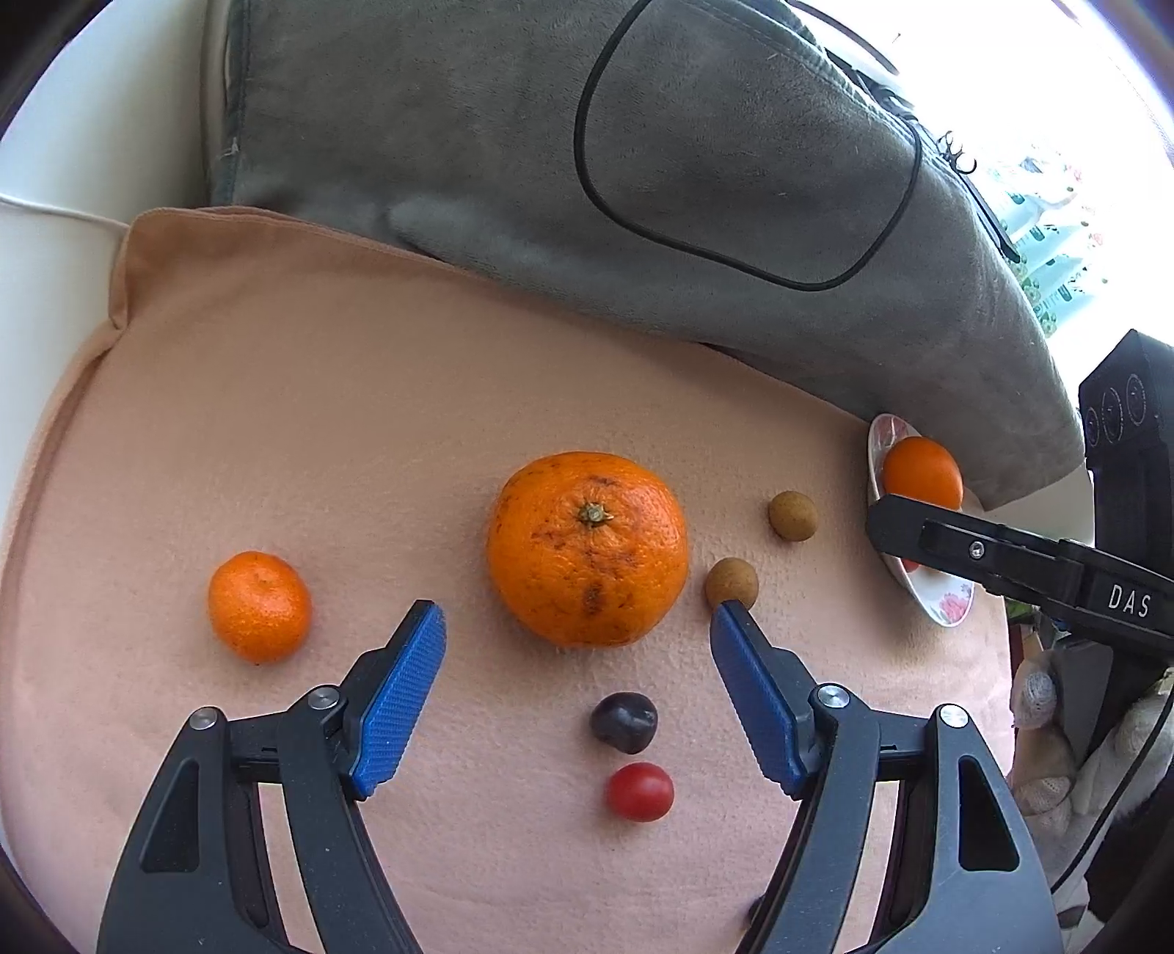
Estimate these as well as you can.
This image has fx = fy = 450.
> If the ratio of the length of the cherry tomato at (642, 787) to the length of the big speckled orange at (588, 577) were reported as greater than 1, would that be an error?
Yes
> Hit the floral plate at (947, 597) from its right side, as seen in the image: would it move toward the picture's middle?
Yes
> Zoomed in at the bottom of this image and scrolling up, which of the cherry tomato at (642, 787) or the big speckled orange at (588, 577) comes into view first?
The cherry tomato
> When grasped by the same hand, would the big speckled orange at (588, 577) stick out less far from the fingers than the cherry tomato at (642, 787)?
No
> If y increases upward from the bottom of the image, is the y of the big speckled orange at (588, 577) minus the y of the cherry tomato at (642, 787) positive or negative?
Positive
